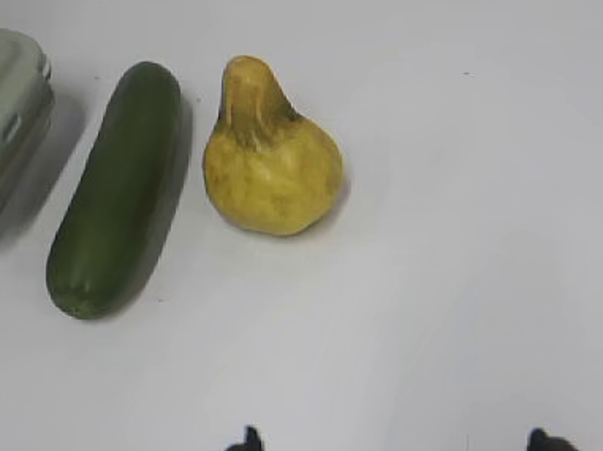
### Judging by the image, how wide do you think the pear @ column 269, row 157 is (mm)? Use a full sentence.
Width-wise, the pear @ column 269, row 157 comes in at 74 millimetres.

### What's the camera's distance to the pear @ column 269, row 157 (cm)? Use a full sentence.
The range from the camera to the pear @ column 269, row 157 is 38.6 centimetres.

